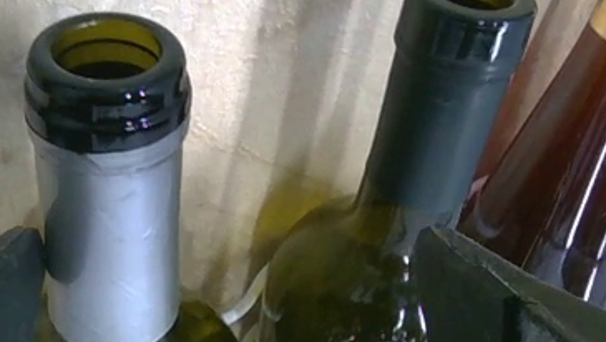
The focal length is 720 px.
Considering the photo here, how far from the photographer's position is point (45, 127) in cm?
11.5

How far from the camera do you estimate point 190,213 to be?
0.745 feet

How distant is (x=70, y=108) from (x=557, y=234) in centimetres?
20.5

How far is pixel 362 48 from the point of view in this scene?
22.2cm

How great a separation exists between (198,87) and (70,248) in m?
0.07

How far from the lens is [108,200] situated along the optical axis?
0.12m

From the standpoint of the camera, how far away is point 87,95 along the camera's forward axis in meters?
0.11

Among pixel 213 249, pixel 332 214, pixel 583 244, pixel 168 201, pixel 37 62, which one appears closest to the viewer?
pixel 37 62

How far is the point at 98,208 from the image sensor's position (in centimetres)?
12.5

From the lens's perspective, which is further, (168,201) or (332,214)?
(332,214)

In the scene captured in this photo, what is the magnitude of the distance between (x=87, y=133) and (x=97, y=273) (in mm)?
35

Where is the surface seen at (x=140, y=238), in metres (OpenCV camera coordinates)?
(-0.031, 0.013, 0.134)

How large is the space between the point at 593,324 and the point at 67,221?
8.7 centimetres

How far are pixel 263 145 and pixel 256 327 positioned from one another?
0.07m

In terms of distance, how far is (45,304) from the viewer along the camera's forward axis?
0.16 m

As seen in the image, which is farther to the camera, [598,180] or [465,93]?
[598,180]

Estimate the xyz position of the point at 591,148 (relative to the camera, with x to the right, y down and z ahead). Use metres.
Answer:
(0.096, -0.008, 0.252)

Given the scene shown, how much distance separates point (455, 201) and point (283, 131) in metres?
0.06

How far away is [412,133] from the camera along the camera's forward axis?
182mm

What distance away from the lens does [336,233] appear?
218 mm

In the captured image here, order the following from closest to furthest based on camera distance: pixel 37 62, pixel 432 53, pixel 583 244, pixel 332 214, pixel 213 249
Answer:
1. pixel 37 62
2. pixel 432 53
3. pixel 332 214
4. pixel 213 249
5. pixel 583 244

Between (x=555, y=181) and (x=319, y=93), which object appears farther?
(x=555, y=181)

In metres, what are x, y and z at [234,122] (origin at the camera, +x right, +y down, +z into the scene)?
(-0.021, -0.014, 0.211)
